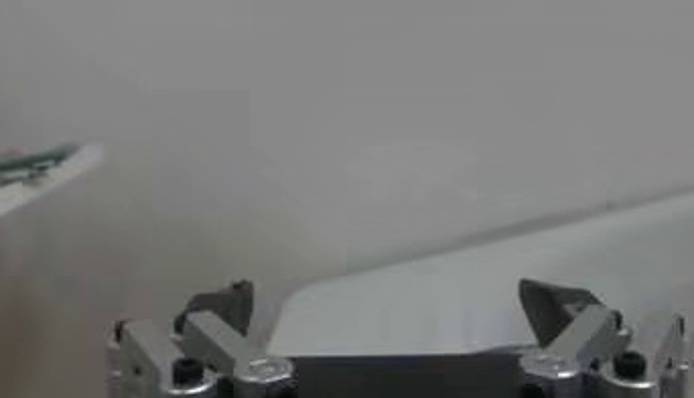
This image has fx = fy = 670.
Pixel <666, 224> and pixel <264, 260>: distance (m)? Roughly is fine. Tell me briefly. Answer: The Euclidean distance from pixel <666, 224> to pixel <264, 260> measures 0.40 m.
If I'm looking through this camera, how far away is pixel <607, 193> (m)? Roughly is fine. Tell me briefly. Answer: From where the picture was taken, pixel <607, 193> is about 0.66 m away.
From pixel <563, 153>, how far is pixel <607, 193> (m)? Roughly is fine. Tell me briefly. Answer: The direct distance between pixel <563, 153> and pixel <607, 193> works out to 0.06 m.
